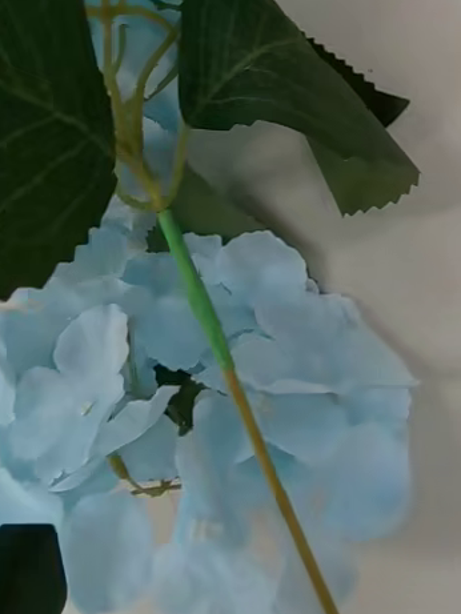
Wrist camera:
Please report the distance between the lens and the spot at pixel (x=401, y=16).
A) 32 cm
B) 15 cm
B
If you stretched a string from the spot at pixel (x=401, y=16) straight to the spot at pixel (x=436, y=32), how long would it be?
1 cm.
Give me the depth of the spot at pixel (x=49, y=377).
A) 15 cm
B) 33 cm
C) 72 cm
A
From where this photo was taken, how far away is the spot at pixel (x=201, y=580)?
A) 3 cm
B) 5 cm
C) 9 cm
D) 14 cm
D
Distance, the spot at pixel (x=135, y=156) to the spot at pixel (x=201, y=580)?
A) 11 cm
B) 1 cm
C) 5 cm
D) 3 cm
A
